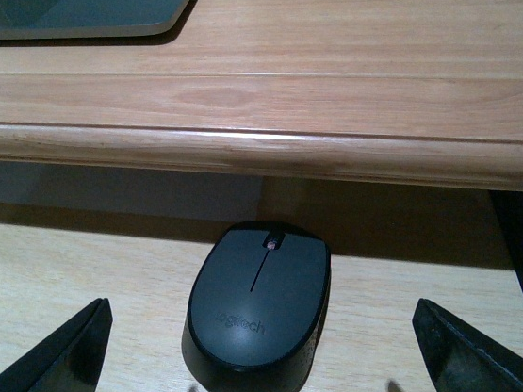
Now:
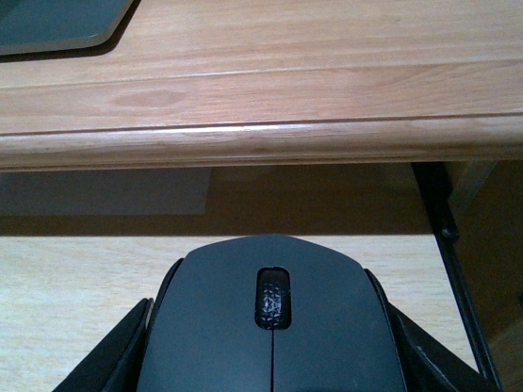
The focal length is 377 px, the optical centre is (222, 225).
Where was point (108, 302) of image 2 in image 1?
[150, 311]
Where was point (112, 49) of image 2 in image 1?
[174, 39]
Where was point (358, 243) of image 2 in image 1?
[427, 273]
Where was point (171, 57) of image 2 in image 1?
[238, 51]
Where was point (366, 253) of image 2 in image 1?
[435, 285]
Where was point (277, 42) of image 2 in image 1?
[358, 44]
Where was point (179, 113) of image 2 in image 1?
[250, 116]
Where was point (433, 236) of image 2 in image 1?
[513, 273]
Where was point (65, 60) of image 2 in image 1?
[123, 48]
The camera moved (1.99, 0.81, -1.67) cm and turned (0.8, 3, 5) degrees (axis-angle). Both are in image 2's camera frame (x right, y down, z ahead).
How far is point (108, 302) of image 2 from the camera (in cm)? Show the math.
Same point in image 1: (150, 311)
Lens distortion: small
With the camera's turn undone = (150, 311) rotated by (-0.8, -3, -5) degrees = (137, 324)
Disparity in x = 137 - 108 = 29 px
Pixels from centre = 137 - 222 = -85 px
Depth = (focal length * move right - pixels from centre * move ahead) / disparity = (377 * 1.99 - (-85) * (-1.67)) / 29 = (750.23 - 141.95) / 29 = 608.28 / 29 = 21.0 cm
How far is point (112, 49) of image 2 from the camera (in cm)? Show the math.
Same point in image 1: (174, 39)
Lens distortion: small
With the camera's turn undone = (174, 39) rotated by (-0.8, -3, -5) degrees = (138, 50)
Disparity in x = 138 - 112 = 26 px
Pixels from centre = 138 - 222 = -84 px
Depth = (focal length * move right - pixels from centre * move ahead) / disparity = (377 * 1.99 - (-84) * (-1.67)) / 26 = (750.23 - 140.28) / 26 = 609.95 / 26 = 23.5 cm
